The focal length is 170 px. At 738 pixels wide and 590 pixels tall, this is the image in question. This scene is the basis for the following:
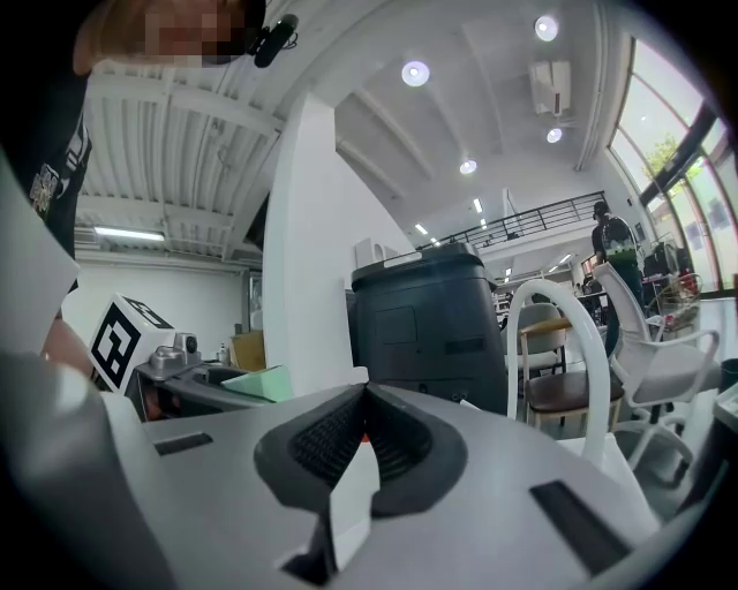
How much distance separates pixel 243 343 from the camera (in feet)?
3.922

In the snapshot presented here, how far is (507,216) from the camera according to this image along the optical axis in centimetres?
462.2

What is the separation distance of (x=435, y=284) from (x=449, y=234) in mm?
6215

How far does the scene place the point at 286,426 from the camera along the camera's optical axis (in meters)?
0.052

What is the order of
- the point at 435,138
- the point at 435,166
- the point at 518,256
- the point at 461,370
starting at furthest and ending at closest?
the point at 518,256 > the point at 435,166 > the point at 435,138 > the point at 461,370

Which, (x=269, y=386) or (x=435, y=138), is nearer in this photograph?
(x=269, y=386)

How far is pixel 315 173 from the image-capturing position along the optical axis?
64.2cm

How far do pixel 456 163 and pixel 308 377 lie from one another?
5810 mm

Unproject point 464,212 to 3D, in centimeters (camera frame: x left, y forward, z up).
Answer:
(-318.5, 508.3, 280.3)

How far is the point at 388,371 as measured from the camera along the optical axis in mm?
587

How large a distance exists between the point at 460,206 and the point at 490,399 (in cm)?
625.5

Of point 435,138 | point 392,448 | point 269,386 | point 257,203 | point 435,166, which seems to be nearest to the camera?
point 392,448

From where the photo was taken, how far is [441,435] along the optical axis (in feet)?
0.161

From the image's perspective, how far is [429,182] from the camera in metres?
4.498

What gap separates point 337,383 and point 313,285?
1.109 ft

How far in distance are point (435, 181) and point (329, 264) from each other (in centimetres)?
546.4

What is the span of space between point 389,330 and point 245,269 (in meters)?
3.597

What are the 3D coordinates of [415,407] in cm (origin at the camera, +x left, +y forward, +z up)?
(-2.2, 7.2, -5.2)

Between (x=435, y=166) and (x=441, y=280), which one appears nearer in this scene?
(x=441, y=280)

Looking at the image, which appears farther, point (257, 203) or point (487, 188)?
point (487, 188)

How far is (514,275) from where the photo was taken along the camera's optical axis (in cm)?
504.2

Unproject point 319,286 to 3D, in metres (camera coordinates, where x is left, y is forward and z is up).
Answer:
(0.165, 0.573, 0.033)

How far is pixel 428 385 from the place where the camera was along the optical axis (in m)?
0.512
